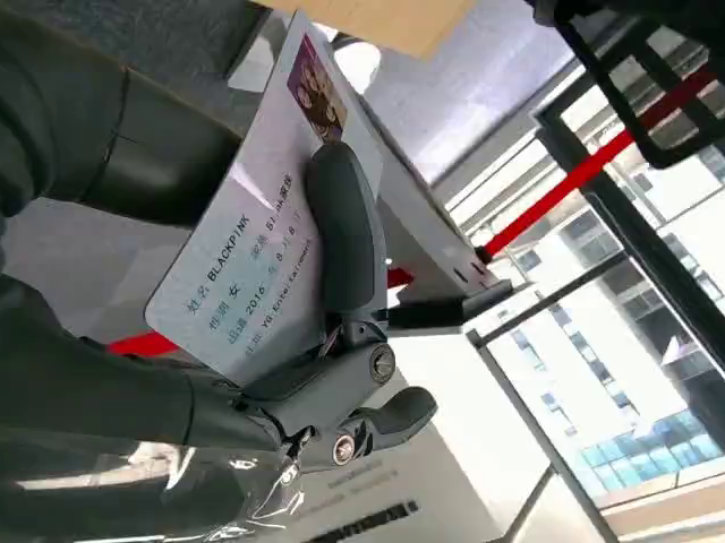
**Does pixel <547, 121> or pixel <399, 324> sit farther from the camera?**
Pixel <547, 121>.

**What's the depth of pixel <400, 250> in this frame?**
1.28 m.

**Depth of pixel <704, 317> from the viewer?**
2.98 m.

